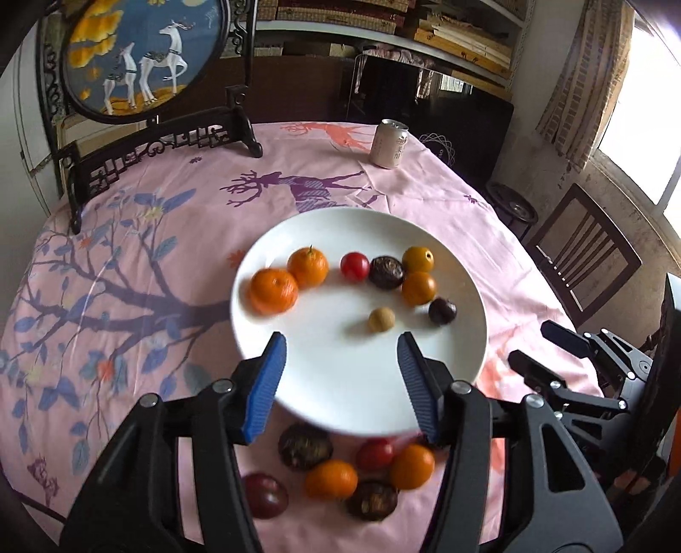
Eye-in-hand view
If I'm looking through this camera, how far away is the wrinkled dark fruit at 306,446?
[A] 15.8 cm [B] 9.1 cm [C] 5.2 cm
A
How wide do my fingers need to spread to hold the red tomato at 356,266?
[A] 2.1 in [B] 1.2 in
B
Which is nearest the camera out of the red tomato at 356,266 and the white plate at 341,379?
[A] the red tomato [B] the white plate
B
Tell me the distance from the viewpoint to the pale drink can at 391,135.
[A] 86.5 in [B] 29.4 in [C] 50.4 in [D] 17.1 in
D
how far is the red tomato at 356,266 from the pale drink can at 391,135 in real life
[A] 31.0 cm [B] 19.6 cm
A
